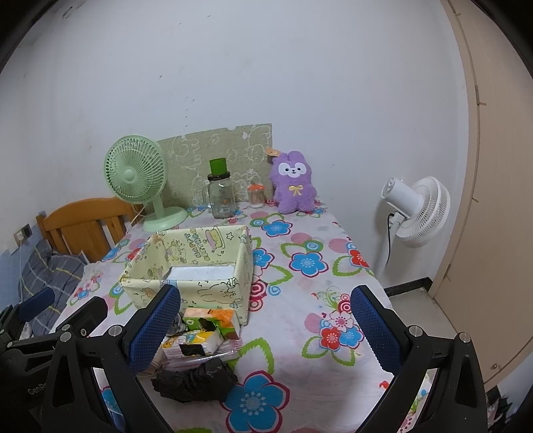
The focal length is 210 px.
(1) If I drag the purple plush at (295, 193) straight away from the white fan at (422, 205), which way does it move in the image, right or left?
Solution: left
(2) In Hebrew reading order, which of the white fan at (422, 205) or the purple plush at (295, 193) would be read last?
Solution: the purple plush
